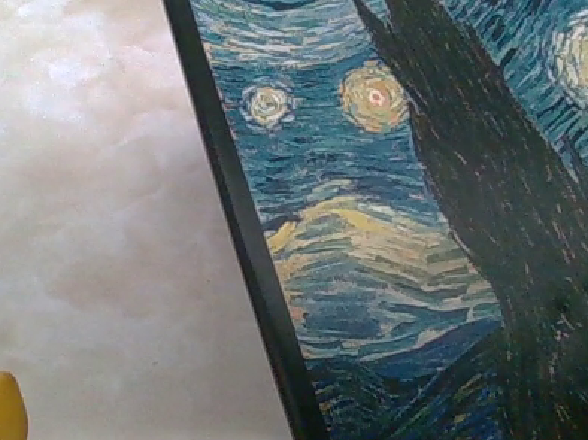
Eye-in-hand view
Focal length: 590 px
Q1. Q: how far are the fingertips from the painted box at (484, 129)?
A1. 6.1 centimetres

